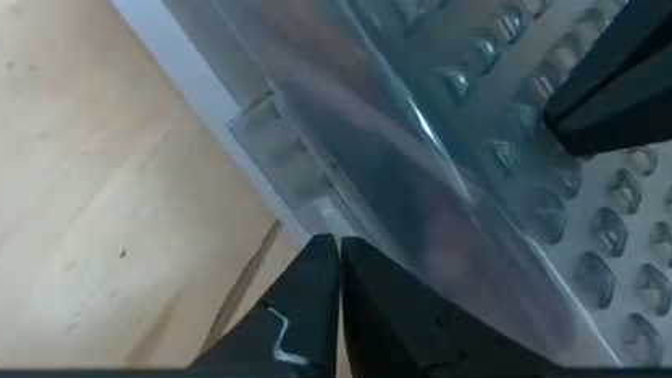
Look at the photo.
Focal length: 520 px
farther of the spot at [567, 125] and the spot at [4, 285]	The spot at [567, 125]
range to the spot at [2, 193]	0.107 metres
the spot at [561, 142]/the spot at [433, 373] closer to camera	The spot at [433, 373]
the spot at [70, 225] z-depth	0.113 metres
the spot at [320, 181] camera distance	0.126 metres
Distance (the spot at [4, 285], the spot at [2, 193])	0.020 metres
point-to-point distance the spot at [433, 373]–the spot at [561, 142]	0.095 metres
